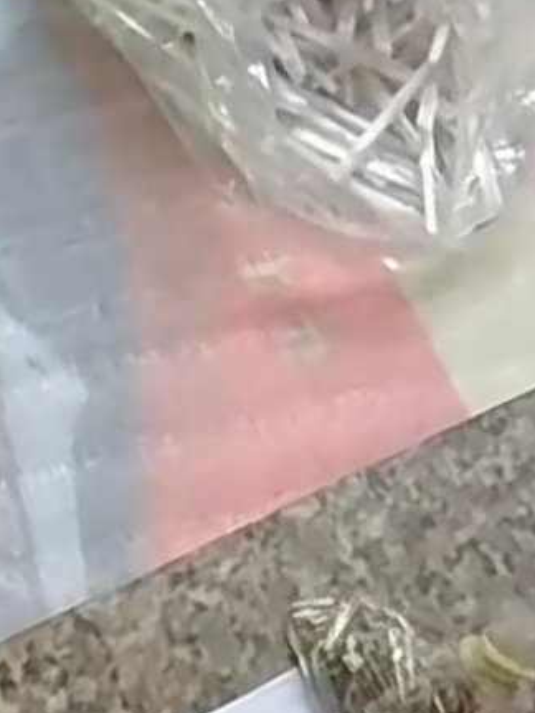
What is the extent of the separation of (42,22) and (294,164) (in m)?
0.111

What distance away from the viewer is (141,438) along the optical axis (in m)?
0.349

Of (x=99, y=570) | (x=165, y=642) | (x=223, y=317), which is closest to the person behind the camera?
(x=165, y=642)

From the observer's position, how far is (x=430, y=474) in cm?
32.6

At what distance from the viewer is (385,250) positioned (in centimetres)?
38.2

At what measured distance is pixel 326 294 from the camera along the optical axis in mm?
379

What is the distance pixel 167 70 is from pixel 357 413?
0.393 ft

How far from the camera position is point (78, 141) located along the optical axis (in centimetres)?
39.4

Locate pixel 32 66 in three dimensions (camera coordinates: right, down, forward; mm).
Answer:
(-82, -101, 405)

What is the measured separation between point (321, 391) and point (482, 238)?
0.247 ft

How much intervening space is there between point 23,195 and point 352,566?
0.160 meters

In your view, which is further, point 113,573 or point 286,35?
point 286,35

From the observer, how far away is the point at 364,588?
31.1cm

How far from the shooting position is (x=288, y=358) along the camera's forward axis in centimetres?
36.9

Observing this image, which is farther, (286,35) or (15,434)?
(286,35)

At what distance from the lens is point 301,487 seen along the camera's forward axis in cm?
34.8

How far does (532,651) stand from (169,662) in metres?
0.085

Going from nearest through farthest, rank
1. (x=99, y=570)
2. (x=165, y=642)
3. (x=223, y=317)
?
1. (x=165, y=642)
2. (x=99, y=570)
3. (x=223, y=317)

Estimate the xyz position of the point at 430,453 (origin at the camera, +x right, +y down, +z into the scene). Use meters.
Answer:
(0.043, 0.025, 0.329)

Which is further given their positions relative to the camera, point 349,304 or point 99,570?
point 349,304

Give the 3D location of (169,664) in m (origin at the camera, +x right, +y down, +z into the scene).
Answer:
(-0.024, 0.073, 0.297)

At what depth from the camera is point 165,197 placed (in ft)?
1.266

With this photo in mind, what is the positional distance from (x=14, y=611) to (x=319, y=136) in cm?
17.6
